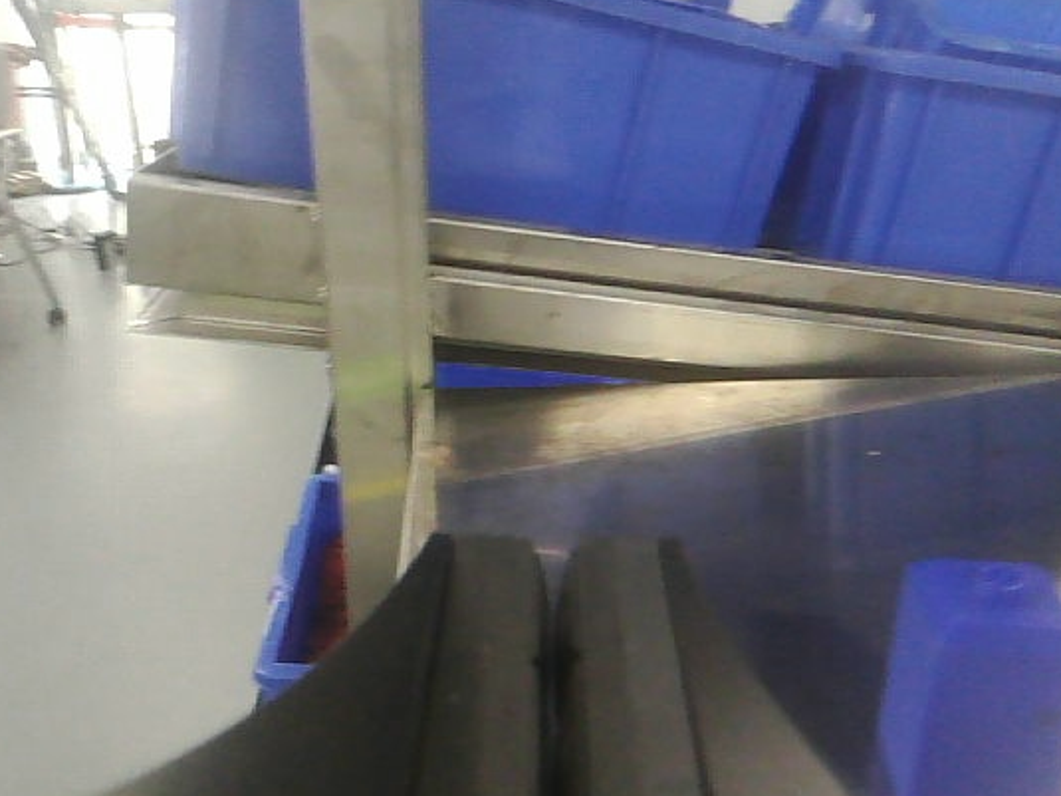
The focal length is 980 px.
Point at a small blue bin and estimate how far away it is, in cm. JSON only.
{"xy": [280, 665], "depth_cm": 91.5}
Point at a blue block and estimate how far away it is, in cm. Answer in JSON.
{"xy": [990, 667], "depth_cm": 27.8}
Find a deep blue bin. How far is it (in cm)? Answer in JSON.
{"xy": [950, 165], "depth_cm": 69.3}
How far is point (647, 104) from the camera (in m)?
0.701
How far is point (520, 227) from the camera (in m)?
0.654
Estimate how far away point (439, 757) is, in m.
0.075
